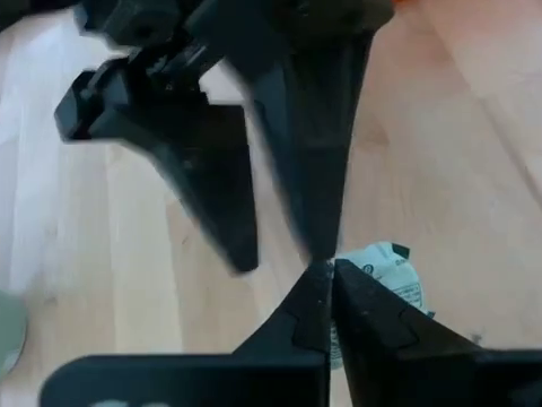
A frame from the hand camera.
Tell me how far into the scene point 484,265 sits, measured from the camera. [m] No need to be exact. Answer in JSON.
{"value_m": 0.15}

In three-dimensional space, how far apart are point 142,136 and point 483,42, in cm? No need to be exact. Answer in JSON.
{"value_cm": 17}

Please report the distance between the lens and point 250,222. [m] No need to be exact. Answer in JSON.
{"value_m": 0.14}

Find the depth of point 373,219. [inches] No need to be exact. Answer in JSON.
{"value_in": 7}

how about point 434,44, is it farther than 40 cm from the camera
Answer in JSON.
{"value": false}

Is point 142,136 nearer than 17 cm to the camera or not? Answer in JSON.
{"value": true}

